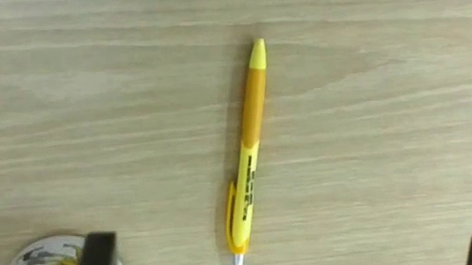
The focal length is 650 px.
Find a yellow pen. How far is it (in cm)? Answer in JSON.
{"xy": [250, 150], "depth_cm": 36.1}
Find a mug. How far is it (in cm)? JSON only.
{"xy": [48, 261], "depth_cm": 33.9}
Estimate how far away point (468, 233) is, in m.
0.405
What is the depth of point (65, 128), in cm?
35.9
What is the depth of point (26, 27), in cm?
33.7
